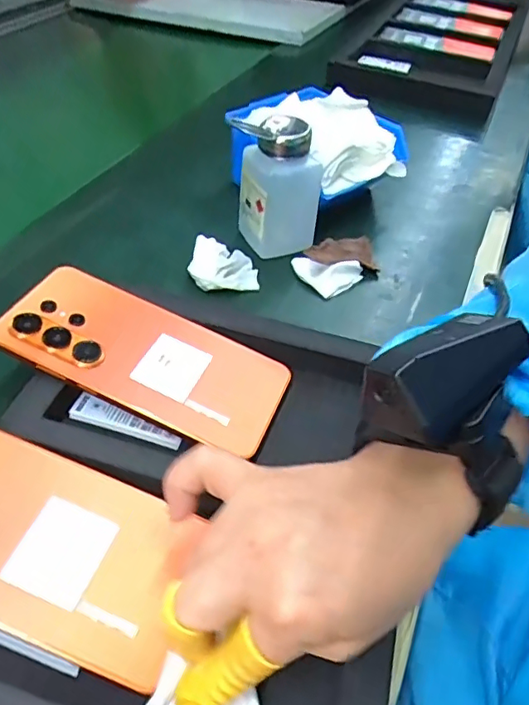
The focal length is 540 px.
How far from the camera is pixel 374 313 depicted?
427mm

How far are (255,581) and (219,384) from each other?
0.152 meters

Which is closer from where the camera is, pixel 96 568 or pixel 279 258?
pixel 96 568

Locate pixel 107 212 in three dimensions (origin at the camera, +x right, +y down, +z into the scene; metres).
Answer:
(-0.169, -0.150, 0.579)

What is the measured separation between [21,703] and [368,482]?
0.158 metres

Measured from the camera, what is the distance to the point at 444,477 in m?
0.219

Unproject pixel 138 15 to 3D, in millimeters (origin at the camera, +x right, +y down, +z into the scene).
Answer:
(-264, -704, 1128)

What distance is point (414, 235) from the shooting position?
1.643 feet

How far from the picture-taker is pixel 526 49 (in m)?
0.825

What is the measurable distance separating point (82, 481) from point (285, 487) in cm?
11.2

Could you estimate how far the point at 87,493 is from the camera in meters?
0.266

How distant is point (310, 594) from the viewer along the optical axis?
0.185 meters

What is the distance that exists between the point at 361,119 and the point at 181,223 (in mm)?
205

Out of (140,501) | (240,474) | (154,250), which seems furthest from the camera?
(154,250)

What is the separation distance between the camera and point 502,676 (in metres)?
0.332

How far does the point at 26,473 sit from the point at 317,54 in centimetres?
83.1

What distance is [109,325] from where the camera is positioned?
0.337m

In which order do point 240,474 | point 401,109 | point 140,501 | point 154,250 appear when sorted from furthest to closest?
point 401,109 → point 154,250 → point 140,501 → point 240,474

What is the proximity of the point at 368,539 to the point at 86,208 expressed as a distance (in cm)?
51.5

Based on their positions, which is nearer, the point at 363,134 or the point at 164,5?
the point at 363,134

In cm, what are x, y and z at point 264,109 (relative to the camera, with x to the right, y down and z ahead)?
(0.0, -23.5, 52.1)

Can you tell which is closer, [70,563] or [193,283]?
[70,563]

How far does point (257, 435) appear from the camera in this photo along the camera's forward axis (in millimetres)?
308
